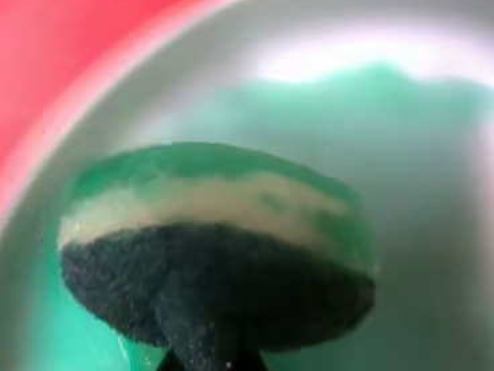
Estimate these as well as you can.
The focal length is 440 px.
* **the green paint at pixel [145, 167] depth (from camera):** 8.7cm
